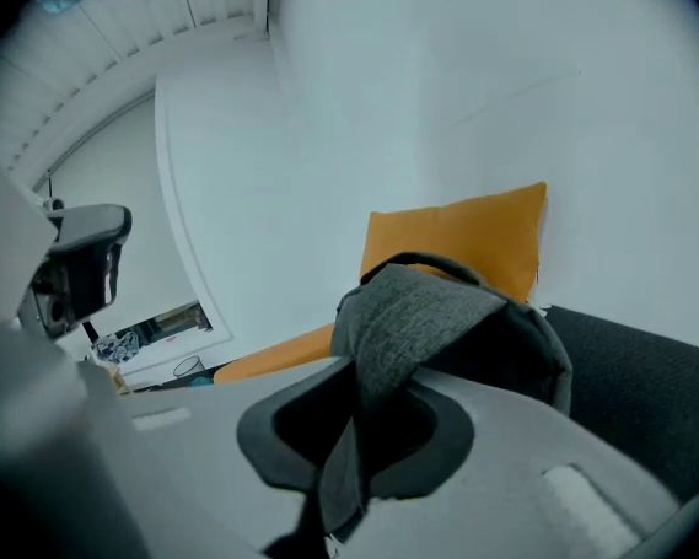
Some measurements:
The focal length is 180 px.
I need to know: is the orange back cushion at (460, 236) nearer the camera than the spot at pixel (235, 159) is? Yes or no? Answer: yes
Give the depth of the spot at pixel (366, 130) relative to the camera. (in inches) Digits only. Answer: 17.3
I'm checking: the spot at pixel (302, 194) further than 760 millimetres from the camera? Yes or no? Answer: yes
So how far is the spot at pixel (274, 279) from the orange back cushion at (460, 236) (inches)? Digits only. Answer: 47.2
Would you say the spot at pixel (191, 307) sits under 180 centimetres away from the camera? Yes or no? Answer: yes
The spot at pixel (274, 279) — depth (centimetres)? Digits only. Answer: 122.7
